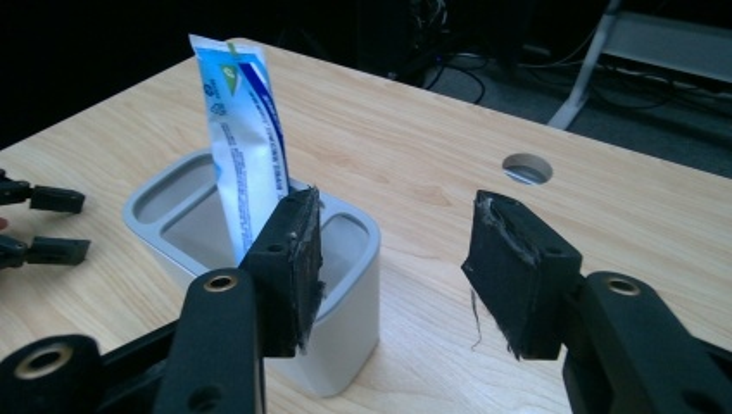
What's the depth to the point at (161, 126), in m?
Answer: 0.472
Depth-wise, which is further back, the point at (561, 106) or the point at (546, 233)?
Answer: point at (561, 106)
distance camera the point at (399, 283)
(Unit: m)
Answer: 0.302
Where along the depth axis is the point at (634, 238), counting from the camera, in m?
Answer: 0.320
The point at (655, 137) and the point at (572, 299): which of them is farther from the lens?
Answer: point at (655, 137)
